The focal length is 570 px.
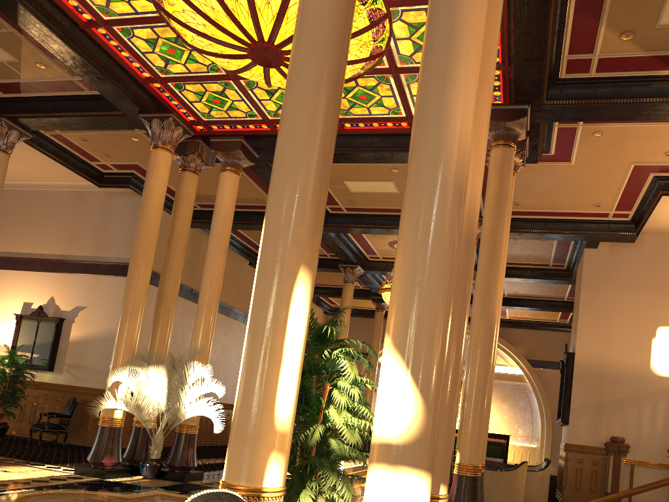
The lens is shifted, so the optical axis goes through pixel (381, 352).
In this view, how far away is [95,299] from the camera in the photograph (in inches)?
533

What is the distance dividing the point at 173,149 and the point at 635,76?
23.4 ft

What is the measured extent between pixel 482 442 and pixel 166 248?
647 centimetres

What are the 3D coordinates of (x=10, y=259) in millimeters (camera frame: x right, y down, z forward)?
(-9299, -2340, 14283)

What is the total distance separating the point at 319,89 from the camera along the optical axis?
332 centimetres

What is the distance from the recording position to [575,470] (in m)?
12.7

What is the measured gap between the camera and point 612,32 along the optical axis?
6.74 metres

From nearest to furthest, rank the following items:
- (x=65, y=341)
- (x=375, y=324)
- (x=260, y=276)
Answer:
(x=260, y=276) < (x=65, y=341) < (x=375, y=324)

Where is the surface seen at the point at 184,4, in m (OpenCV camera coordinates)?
(-2.30, -4.00, 6.55)

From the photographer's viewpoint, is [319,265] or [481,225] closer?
[481,225]

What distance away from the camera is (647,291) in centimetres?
1289

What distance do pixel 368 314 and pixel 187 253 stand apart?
1115 centimetres

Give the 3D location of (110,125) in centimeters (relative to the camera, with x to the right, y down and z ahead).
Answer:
(-478, -397, 996)

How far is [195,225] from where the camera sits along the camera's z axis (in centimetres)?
1513

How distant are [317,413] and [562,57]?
19.7ft

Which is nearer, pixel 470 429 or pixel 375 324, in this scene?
pixel 470 429

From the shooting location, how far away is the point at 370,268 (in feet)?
57.8

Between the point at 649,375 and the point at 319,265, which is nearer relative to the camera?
the point at 649,375

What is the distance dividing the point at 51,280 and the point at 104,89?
6.78m

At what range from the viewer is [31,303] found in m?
14.0

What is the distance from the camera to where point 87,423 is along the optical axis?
1305 centimetres

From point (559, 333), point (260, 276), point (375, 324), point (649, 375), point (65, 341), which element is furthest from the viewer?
point (559, 333)

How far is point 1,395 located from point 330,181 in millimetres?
8638
